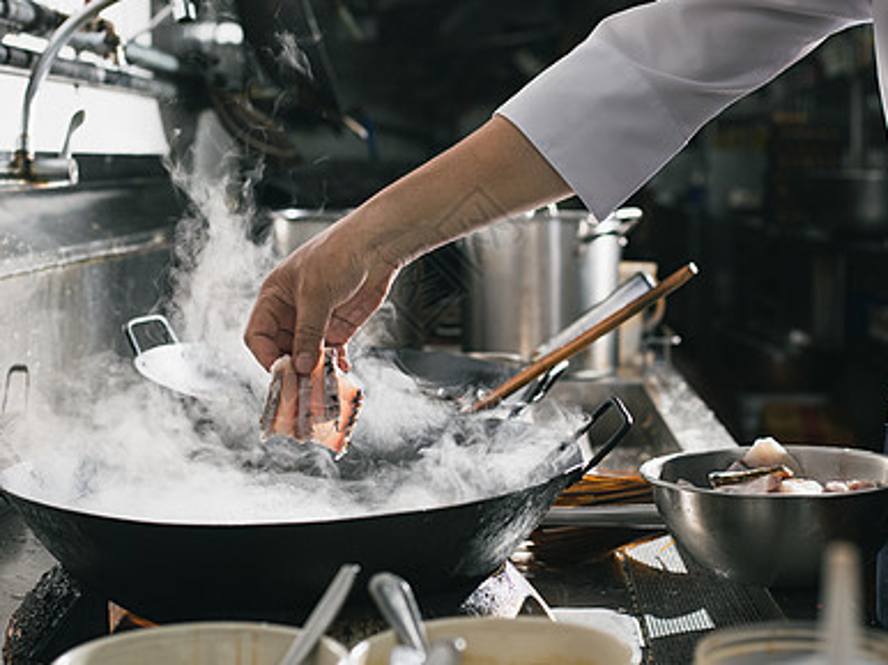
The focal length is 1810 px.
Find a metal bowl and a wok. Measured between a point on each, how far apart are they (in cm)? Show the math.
Metal bowl: at (776, 516), depth ≈ 140.7 cm
Wok: at (291, 546), depth ≈ 129.2 cm
Difference across the image ≈ 37.1 cm
Depth difference = 140.7 - 129.2 = 11.5 cm
Distance = √(difference across the image² + depth difference²) = √(37.1² + 11.5²) = 38.8 cm
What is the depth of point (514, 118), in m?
1.46
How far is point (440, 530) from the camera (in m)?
1.32
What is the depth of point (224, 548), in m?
1.29
